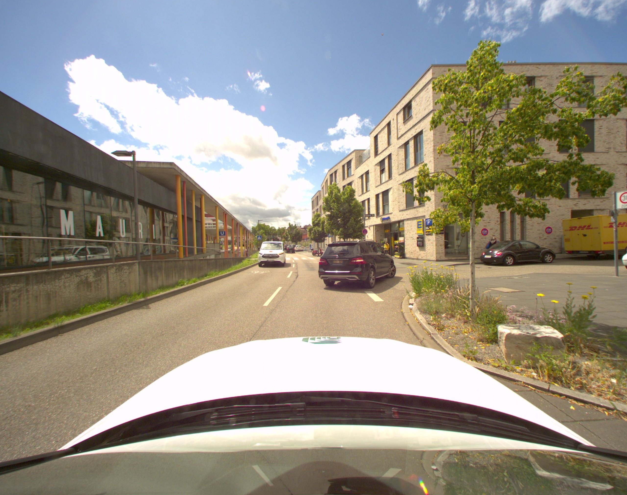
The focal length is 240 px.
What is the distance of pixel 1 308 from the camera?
4.30 meters

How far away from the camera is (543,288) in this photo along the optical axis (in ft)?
21.9

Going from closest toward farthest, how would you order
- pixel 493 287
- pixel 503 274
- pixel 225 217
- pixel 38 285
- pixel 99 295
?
pixel 38 285 < pixel 99 295 < pixel 493 287 < pixel 503 274 < pixel 225 217

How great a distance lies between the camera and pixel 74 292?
18.0 ft

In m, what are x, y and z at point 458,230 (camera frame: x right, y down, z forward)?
(10.99, -1.23, 17.83)

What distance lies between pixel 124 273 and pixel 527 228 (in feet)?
79.3

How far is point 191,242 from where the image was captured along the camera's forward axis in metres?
21.8

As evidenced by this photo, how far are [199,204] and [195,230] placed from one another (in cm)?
718

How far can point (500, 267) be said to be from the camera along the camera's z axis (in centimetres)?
1308

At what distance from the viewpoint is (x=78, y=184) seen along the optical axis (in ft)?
29.4

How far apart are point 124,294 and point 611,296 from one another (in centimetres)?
1221

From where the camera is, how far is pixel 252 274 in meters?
12.9

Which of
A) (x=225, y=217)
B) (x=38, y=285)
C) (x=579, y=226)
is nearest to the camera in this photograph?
(x=38, y=285)

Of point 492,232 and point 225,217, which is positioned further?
point 225,217

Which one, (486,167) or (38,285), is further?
(38,285)

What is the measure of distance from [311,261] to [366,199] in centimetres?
1214

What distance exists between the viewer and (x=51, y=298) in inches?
199

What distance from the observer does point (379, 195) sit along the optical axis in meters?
26.4

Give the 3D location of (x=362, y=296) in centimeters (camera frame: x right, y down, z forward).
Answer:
(148, 146, 712)

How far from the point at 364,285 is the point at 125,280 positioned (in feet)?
23.7

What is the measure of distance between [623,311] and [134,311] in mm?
10083

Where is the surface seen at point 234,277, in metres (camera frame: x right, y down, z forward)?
(-3.91, 1.45, 11.96)

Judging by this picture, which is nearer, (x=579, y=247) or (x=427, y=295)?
(x=427, y=295)
